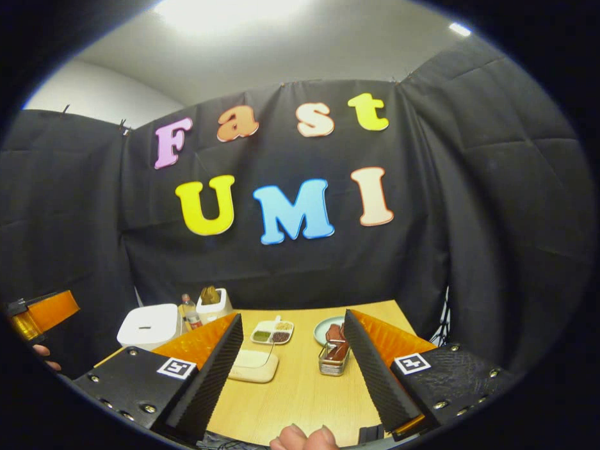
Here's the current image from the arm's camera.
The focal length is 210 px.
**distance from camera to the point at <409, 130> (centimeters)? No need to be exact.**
88 centimeters

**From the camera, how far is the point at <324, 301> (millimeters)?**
964 millimeters

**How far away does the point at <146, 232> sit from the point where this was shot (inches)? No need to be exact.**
36 inches

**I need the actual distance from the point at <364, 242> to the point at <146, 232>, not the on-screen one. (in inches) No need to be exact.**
46 inches

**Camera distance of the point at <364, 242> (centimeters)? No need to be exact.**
93 centimeters

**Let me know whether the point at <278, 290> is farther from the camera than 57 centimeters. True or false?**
true

